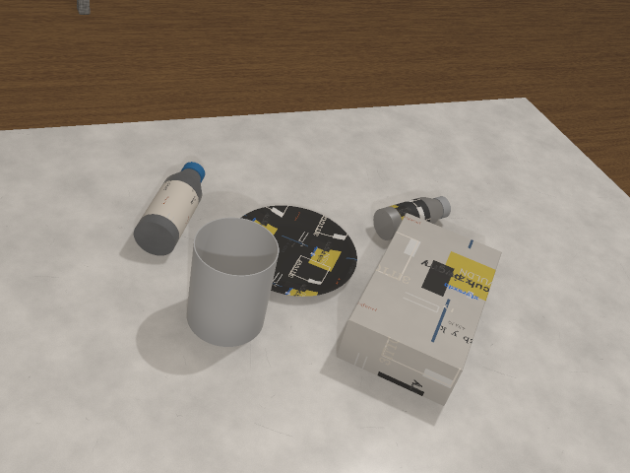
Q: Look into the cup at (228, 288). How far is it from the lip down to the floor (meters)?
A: 0.103 metres
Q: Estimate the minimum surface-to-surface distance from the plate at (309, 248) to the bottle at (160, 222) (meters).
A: 0.050 metres
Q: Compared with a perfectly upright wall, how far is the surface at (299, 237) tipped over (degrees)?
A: 90°
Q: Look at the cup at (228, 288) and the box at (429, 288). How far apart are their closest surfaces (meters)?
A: 0.087 metres
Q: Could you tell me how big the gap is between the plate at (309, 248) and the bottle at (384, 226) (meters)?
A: 0.049 metres
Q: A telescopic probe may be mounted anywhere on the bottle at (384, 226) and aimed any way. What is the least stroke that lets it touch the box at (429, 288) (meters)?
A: 0.006 metres
